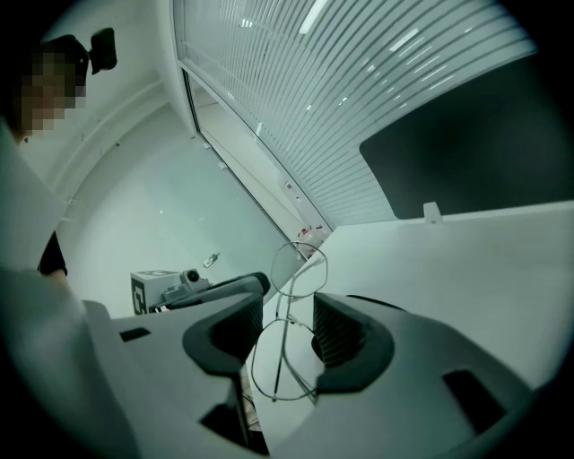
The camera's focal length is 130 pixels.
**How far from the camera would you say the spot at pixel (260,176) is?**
roughly 175.1 cm

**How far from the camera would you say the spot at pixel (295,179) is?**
roughly 61.6 cm

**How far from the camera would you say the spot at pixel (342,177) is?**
roughly 41.9 cm

